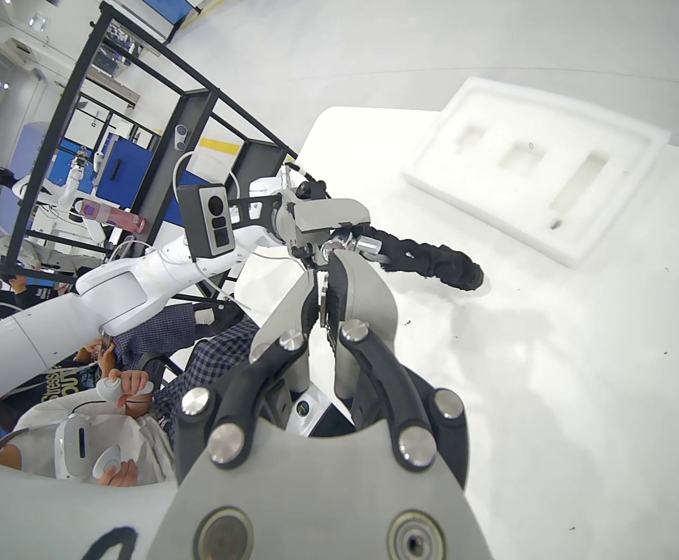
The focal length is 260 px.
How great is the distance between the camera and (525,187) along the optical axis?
0.353 metres

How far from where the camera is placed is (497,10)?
41.55 inches

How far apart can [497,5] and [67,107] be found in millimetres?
1779

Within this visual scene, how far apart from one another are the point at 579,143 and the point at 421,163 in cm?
22.6

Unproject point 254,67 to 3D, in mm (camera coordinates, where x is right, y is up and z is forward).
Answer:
(-700, 1920, 2355)

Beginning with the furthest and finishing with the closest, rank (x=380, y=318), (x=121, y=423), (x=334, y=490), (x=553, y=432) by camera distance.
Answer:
(x=121, y=423) → (x=553, y=432) → (x=380, y=318) → (x=334, y=490)

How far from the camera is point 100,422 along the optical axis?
0.692 metres

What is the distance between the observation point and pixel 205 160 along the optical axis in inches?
102.05

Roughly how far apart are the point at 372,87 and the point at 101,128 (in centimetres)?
424.0

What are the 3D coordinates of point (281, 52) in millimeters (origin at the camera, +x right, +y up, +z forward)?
(-404, 1871, 2125)

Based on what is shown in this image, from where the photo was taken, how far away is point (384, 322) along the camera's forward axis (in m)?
0.099

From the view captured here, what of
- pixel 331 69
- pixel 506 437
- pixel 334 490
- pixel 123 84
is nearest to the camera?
pixel 334 490

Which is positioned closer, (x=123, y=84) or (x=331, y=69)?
(x=331, y=69)

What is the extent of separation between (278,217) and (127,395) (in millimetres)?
952

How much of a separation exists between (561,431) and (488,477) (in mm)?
116

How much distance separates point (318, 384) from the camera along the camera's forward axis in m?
0.513

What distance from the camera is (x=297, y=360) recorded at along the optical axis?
8.2 centimetres

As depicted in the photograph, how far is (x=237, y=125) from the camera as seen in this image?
2.246 meters

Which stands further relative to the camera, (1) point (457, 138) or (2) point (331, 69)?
(2) point (331, 69)

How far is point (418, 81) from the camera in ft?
4.062

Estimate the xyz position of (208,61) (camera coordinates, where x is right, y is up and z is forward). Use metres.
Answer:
(-1.583, 2.724, 3.219)

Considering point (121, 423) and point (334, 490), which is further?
point (121, 423)

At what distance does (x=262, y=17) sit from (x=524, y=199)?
11.668 ft
